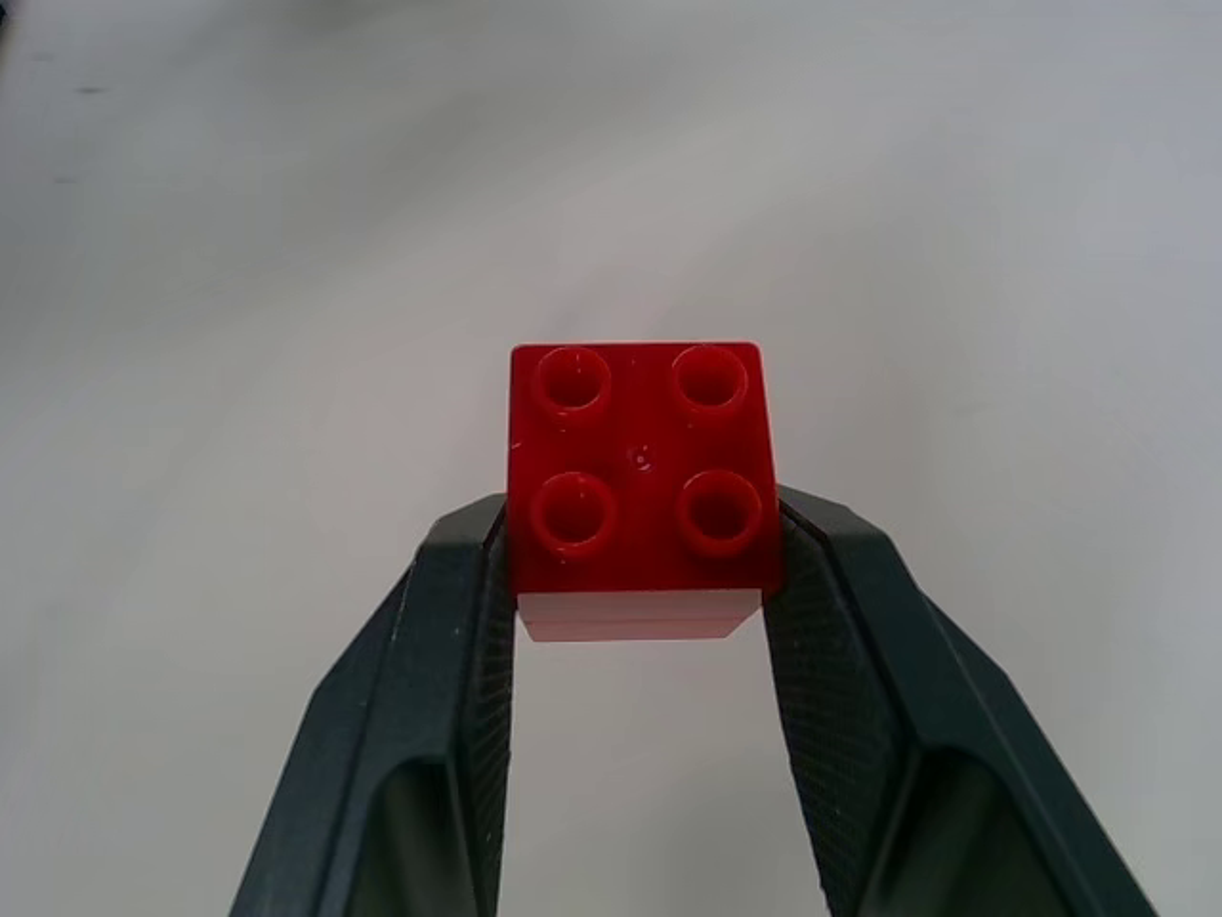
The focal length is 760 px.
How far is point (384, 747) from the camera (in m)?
0.059
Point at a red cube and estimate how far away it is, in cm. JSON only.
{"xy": [642, 478], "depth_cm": 8.8}
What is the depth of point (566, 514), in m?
0.086
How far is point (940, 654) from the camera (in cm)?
6.3
